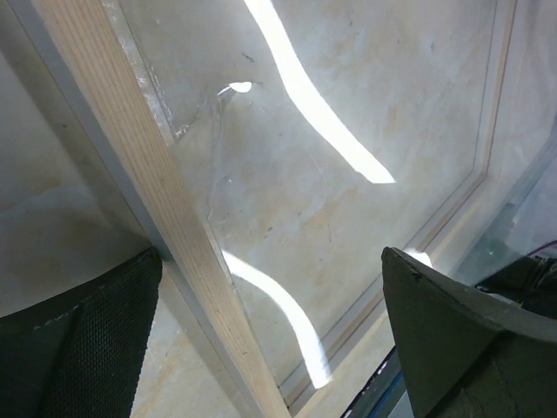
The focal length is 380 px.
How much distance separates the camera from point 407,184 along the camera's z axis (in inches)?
11.54

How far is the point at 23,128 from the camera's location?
10.4cm

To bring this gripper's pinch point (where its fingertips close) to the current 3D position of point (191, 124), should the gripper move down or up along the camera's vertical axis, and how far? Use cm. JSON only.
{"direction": "up", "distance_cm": 5.1}

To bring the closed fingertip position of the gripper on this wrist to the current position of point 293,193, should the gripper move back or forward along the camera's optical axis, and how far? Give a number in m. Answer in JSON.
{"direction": "forward", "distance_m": 0.050}

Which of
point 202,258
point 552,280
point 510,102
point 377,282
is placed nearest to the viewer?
point 202,258

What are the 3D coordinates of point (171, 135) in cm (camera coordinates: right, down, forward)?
(-4.0, -2.7, 13.7)

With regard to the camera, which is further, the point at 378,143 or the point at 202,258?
the point at 378,143

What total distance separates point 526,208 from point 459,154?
1.280 ft

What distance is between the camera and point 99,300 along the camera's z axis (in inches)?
3.68

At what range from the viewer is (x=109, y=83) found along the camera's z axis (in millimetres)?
107

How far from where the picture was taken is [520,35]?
35.3cm

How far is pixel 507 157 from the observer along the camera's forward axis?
1.550ft

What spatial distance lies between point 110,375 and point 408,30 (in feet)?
0.746

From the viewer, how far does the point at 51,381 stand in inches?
2.84

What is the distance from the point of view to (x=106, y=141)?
0.112m

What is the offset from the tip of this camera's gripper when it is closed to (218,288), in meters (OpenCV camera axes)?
(-0.024, 0.016, 0.017)

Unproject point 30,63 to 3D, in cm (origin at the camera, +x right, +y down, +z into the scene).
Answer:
(-6.8, -4.0, 10.0)

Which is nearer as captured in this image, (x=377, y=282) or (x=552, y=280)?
(x=377, y=282)

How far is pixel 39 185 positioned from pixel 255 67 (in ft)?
0.297

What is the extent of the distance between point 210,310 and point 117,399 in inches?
2.54

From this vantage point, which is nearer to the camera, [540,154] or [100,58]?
[100,58]

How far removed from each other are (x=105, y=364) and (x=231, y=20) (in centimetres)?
12.1

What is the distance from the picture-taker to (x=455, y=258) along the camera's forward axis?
0.456 meters

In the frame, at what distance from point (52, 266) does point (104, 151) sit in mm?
43

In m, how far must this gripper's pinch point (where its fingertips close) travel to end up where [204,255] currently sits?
0.029

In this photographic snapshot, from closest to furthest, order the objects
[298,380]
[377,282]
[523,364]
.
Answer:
1. [523,364]
2. [298,380]
3. [377,282]

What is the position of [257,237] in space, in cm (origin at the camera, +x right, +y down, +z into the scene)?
(-1.1, 1.4, 19.1)
